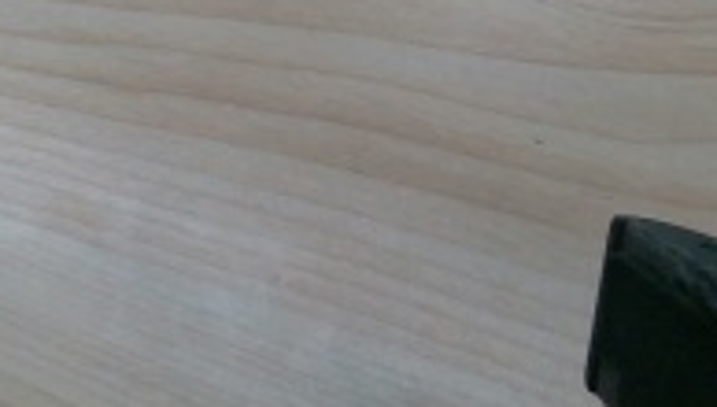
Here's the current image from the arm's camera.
**Question:** What's the depth of the spot at (83, 175) in this frame? (in centimeters) Round it.
**Answer:** Approximately 14 cm.

**Question:** Has the spot at (386, 216) got more than 20 cm of space between it and the camera? Return a boolean.
**Answer:** False

**Question:** Not the pixel distance, the real one: how far is the spot at (83, 175) from the spot at (493, 131)? (in centimeters) Round it.
**Answer:** Approximately 8 cm.

**Question:** Looking at this photo, what's the depth of the spot at (90, 342)? (in centimeters) Round it.
**Answer:** Approximately 13 cm.

**Question:** Please determine how far apart the spot at (90, 342) and the spot at (386, 216) are. (in centimeters) Round it.
**Answer:** Approximately 6 cm.

**Question:** Quick one: depth of the spot at (504, 164)? (in centimeters) Round it.
**Answer:** Approximately 16 cm.

**Question:** What's the distance from my viewpoint to the spot at (493, 131)? (in centimeters) Round it.
**Answer:** Approximately 16 cm.

